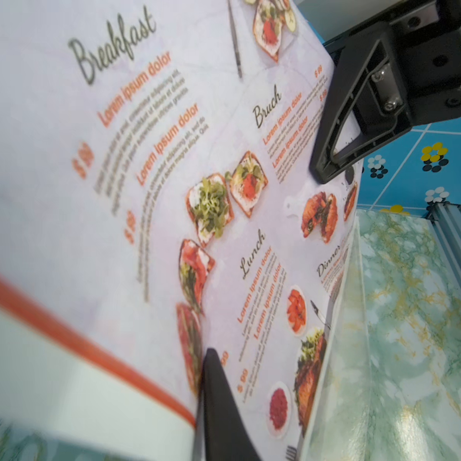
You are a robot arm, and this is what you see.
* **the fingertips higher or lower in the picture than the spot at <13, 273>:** Lower.
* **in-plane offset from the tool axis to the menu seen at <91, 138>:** Left 3 cm; up 8 cm.
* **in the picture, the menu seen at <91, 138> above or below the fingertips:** Above.
